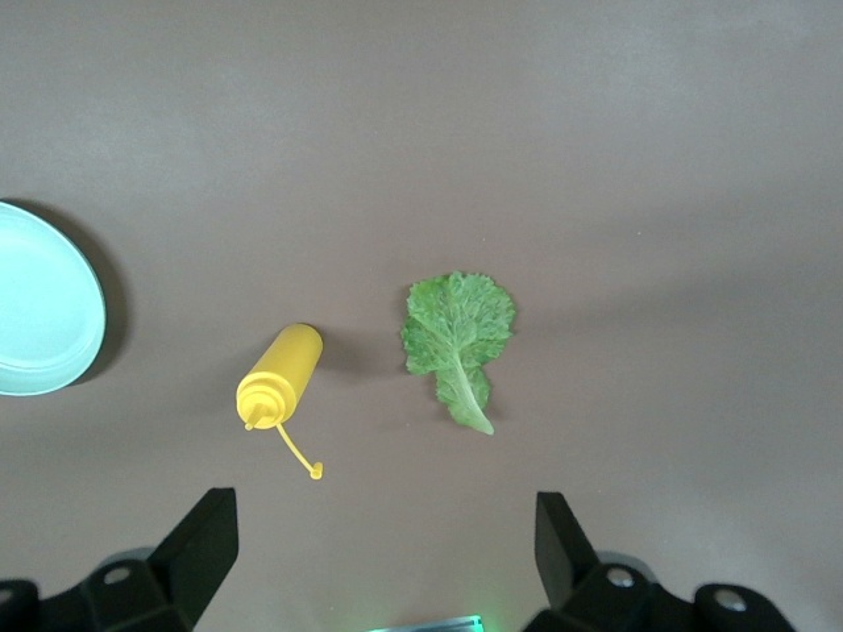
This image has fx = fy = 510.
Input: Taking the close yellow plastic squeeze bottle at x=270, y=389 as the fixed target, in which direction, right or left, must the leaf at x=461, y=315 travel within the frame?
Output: left
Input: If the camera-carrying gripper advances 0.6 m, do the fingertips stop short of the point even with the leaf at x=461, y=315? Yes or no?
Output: no
